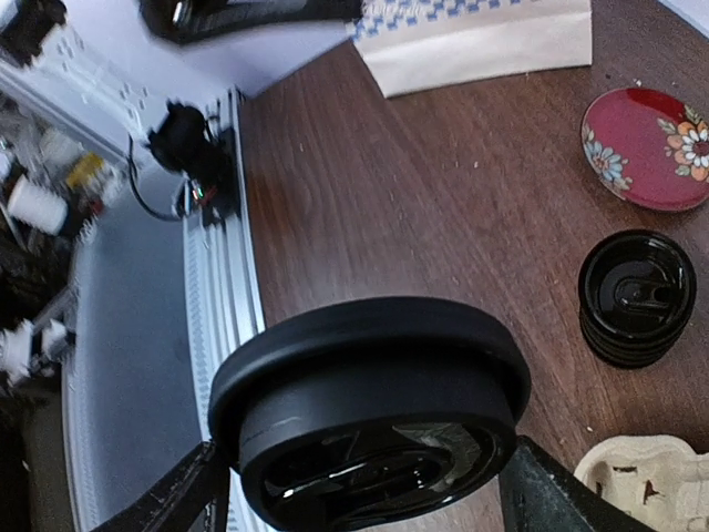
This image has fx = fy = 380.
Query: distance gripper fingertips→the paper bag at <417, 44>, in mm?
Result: 430 millimetres
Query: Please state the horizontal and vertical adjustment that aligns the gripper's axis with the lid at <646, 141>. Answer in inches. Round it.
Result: right by 12 inches, up by 3 inches
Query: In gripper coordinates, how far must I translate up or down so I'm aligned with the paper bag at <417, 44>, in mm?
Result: up by 166 millimetres
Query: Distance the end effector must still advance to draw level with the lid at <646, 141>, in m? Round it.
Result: 0.26 metres
